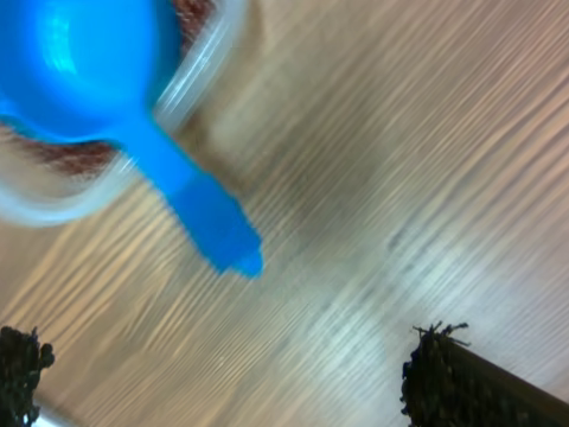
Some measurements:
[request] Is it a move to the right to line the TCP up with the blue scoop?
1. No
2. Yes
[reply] 1
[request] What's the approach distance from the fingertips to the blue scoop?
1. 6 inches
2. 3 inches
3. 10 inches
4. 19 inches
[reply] 1
